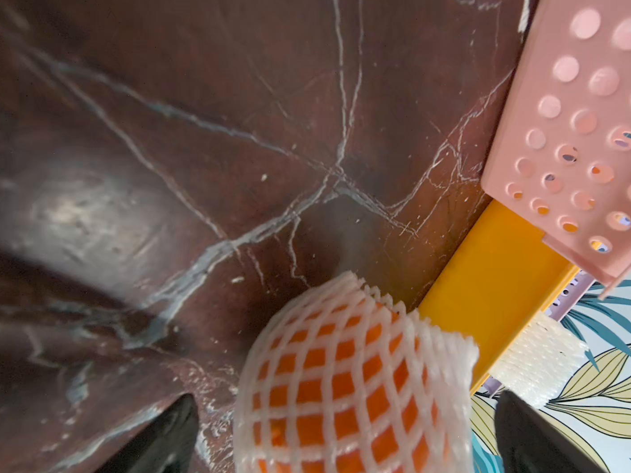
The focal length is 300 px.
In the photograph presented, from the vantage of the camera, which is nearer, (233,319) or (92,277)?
(92,277)

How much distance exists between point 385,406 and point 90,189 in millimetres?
90

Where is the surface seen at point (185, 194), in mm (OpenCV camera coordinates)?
(-32, -10, 79)

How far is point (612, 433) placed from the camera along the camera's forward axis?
0.531m

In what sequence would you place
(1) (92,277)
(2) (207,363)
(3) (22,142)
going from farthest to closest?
(2) (207,363), (1) (92,277), (3) (22,142)

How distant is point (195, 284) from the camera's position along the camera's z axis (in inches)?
3.83

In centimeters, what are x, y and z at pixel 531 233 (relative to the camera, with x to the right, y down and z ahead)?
(13.6, -0.2, 17.4)

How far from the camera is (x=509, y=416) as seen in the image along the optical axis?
0.267ft

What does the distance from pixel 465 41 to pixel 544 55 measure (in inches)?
1.69

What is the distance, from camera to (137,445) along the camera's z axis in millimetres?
77

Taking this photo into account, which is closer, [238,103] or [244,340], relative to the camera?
[238,103]

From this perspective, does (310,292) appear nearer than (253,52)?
No

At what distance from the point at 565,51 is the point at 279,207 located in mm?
127

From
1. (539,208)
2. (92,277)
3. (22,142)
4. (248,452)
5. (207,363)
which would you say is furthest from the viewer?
(539,208)

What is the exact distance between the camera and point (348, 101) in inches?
3.58

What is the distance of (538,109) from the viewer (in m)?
0.127

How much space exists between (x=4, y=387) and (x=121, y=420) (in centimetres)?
4.1

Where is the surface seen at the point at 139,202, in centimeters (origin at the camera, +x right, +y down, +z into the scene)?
(-4.0, -0.7, 7.4)

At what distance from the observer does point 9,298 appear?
0.071 m

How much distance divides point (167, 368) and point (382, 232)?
4.02 inches

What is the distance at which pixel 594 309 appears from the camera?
619 millimetres

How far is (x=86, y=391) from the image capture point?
97 millimetres
